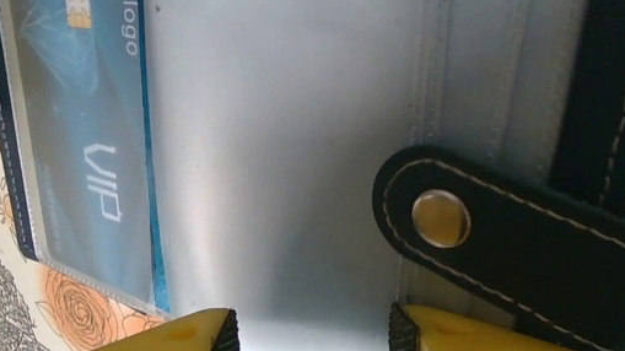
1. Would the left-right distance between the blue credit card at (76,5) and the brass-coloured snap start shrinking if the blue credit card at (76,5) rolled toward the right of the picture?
Yes.
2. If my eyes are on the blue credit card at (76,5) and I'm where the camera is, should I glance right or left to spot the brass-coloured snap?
Right.
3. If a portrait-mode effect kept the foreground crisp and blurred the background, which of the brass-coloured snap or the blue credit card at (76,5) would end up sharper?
The brass-coloured snap.
